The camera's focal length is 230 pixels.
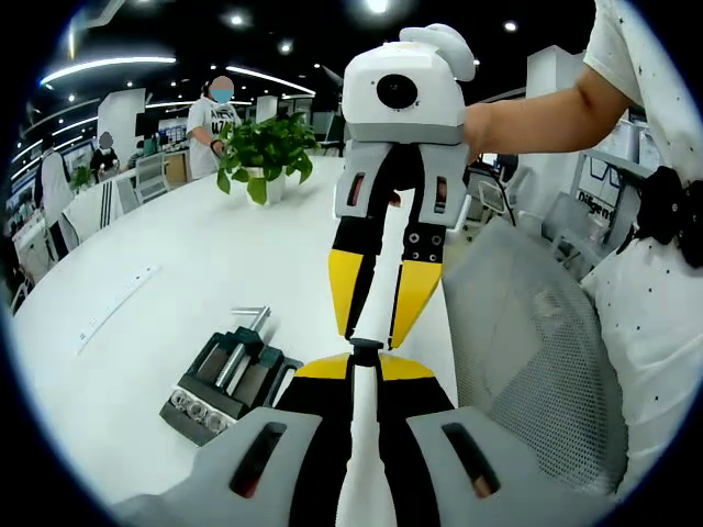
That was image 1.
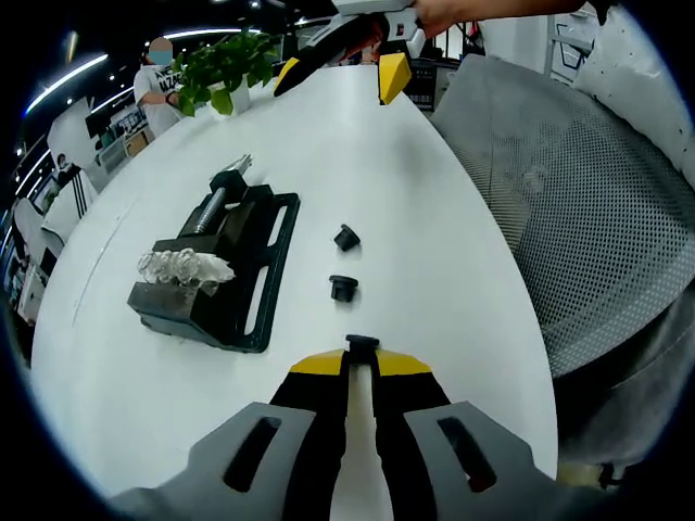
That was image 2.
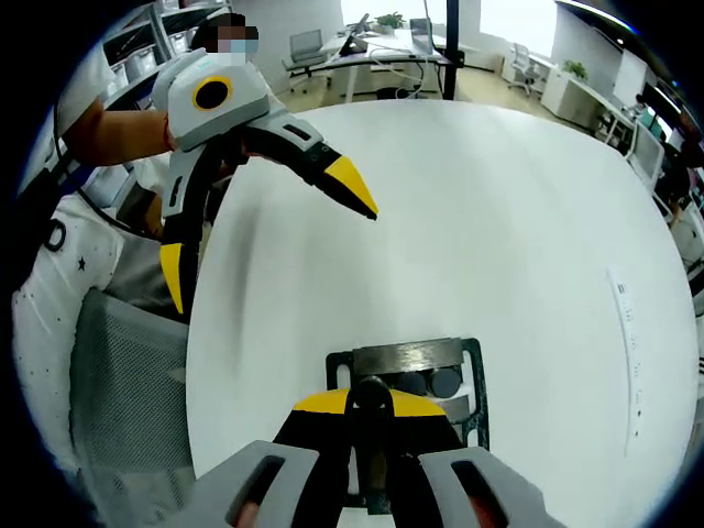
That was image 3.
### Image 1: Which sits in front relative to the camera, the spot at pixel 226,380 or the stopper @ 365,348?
stopper @ 365,348

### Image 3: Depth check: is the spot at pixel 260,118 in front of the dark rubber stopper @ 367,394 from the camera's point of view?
no

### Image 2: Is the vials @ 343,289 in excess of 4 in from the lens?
yes

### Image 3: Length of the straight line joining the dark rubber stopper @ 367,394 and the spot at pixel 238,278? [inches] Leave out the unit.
8.4

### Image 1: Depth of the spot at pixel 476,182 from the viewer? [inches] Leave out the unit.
96.4

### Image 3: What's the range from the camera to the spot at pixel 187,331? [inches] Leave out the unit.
9.3

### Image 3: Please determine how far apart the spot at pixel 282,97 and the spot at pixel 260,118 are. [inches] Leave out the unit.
130.8

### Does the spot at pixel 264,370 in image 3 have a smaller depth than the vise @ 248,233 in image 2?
no

